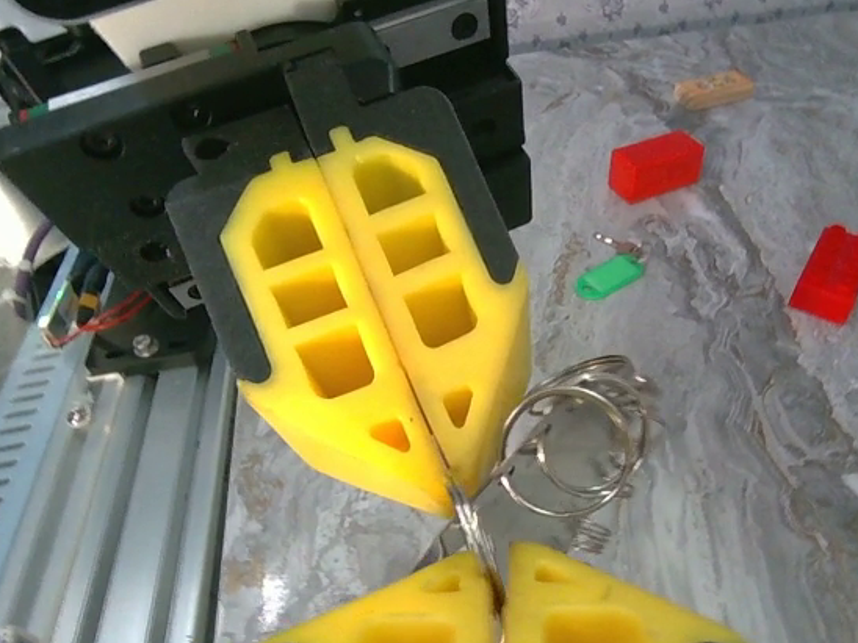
Operator: When packing items in order from the camera's right side to its left side, would the gripper be packed before the red block seen at (655, 165)?
Robot: no
Operator: Gripper yanks the green key seen at (608, 277) sideways, camera view: which way does it go, right or left?
Robot: left
